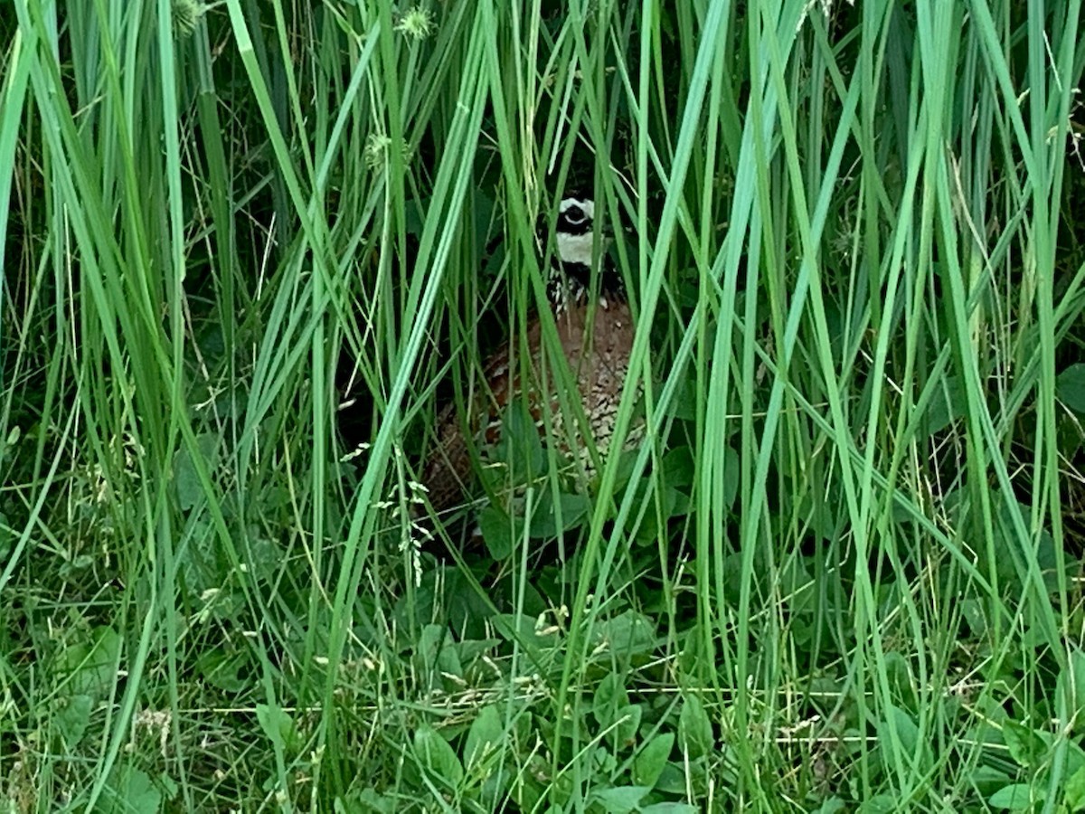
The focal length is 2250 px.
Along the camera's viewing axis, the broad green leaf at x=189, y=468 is 108.3 cm out.
